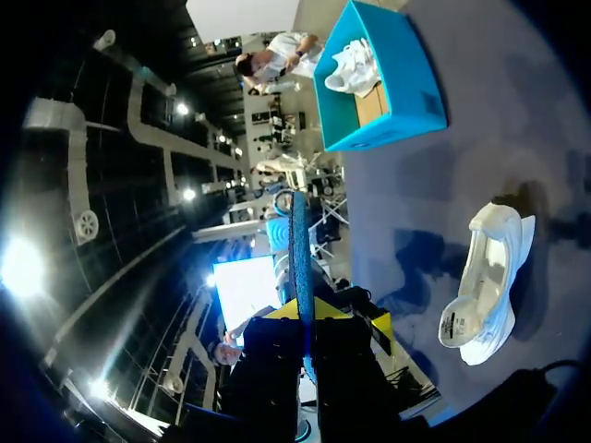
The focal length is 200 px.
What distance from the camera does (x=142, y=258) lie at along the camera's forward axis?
145.99 inches

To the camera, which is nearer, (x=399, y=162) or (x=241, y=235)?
(x=399, y=162)

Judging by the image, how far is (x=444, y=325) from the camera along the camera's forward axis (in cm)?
17.4

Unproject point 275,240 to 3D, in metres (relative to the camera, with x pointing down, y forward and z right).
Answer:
(0.224, 3.204, -0.545)

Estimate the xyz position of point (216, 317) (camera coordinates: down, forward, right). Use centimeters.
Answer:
(335.0, 602.5, -338.0)

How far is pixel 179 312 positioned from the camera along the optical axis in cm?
469.0

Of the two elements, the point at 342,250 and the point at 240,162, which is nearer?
the point at 342,250

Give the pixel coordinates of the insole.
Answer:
[297, 250]

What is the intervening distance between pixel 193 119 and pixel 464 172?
8.103 meters

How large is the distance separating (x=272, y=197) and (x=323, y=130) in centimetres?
301.4

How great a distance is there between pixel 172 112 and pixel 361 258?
7.151 meters

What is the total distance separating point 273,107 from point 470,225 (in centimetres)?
734.7

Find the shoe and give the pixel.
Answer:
(484,287)

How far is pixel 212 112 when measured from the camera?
19.655ft

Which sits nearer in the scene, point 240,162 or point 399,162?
point 399,162

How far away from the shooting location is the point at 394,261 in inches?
21.58

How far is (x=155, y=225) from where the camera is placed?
4.310 meters

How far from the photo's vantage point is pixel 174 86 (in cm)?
411.4

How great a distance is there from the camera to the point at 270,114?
19.890ft
